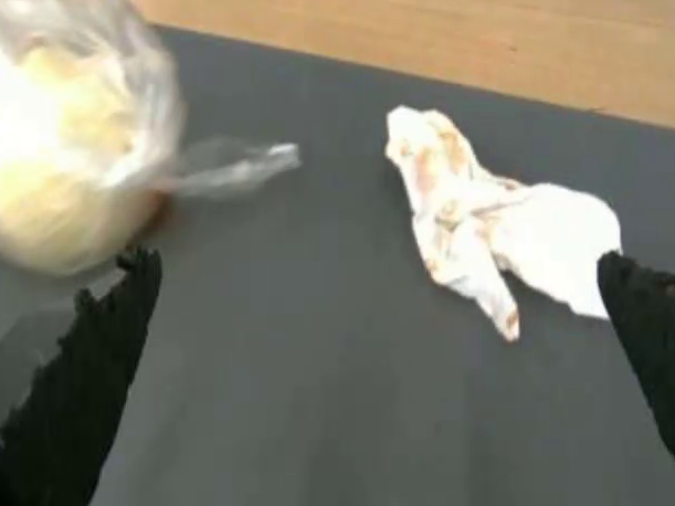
Give me the range from the camera to the point at (x=541, y=427).
7.2 in
What's the camera depth reading for the point at (x=256, y=112)?
10.5 in
What's the distance to the point at (x=575, y=63) from the camera position?
13.1 in
Find the depth of the point at (x=18, y=44).
7.4 in
Quick sanity check: the point at (x=70, y=29) more than 16 in out from the camera?
No
depth from camera for the point at (x=655, y=46)
13.8 in
what is distance of the point at (x=135, y=306) to the camera
4.5 in
Please compute the straight-line distance between the point at (x=70, y=29) and the point at (x=541, y=427).
7.8 in
